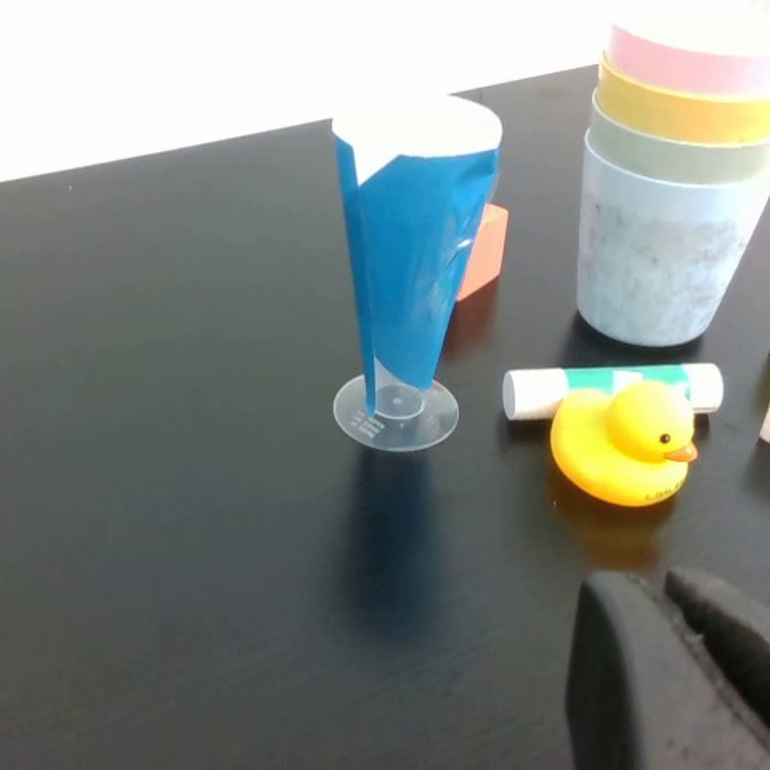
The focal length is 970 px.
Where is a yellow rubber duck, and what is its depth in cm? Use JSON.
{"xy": [624, 448], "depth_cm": 35.5}
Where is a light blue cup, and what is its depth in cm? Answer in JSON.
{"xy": [417, 159], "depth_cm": 32.1}
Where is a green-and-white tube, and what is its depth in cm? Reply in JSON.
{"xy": [531, 392], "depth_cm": 39.4}
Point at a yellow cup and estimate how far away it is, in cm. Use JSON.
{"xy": [653, 111], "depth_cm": 37.9}
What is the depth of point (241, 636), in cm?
31.4
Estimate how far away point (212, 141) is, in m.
0.664
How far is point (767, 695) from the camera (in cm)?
8.4
